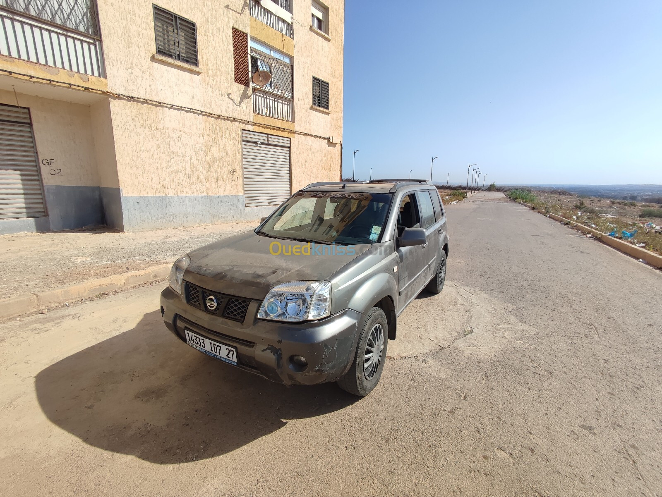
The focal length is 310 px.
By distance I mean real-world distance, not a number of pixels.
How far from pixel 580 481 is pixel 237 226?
33.3ft

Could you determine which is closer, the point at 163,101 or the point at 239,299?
the point at 239,299

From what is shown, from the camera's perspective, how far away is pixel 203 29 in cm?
978

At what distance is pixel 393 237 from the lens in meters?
3.04

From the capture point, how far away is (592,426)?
2250 millimetres

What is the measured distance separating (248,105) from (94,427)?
11.3 metres

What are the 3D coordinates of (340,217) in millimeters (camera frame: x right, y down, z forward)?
(97, -321, 3244)

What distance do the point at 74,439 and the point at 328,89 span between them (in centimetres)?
1556

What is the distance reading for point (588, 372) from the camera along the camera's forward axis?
2896mm

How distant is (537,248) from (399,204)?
7.25 metres

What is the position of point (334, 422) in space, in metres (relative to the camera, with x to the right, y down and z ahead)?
(0.03, 1.26, 2.26)

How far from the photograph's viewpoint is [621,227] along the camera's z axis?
482 inches

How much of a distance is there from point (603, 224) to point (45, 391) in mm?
17237

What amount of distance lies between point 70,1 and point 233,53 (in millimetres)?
4481

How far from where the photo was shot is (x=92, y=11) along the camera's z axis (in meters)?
7.55

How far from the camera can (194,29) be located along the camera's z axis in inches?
376

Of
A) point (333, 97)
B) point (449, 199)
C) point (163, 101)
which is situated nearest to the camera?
point (163, 101)

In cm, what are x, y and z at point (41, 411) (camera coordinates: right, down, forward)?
(-210, 119, 227)

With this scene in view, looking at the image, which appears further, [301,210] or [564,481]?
[301,210]

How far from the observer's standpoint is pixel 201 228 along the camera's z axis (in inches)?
393

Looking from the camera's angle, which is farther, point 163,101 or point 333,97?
point 333,97

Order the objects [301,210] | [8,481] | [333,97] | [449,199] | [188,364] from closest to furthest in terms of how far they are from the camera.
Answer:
[8,481] < [188,364] < [301,210] < [333,97] < [449,199]

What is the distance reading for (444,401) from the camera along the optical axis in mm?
2482
